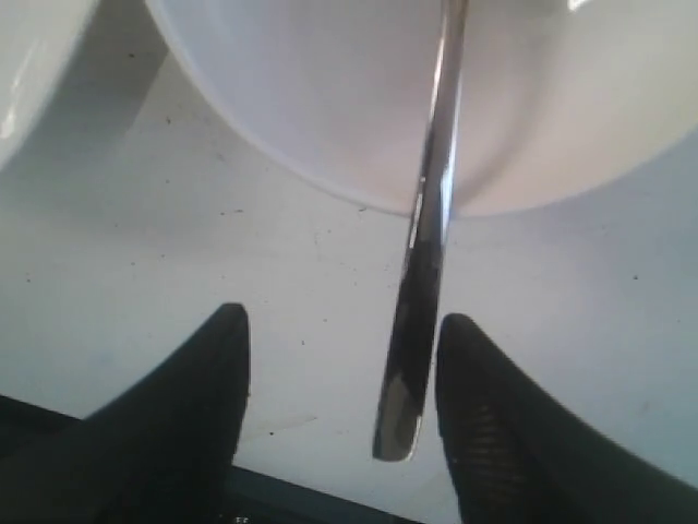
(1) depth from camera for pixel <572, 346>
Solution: About 205 millimetres
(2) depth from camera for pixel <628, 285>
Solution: About 192 millimetres
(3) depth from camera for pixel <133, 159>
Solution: About 154 millimetres
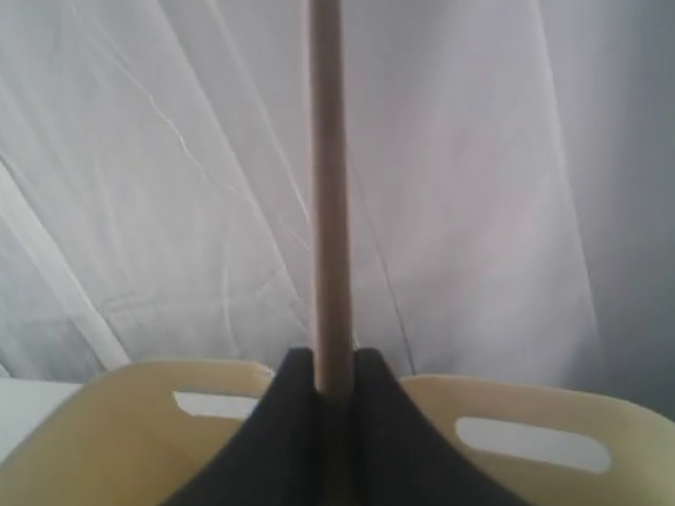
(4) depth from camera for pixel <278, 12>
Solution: About 393 millimetres
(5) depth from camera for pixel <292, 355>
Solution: About 113 millimetres
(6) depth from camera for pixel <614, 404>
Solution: About 285 millimetres
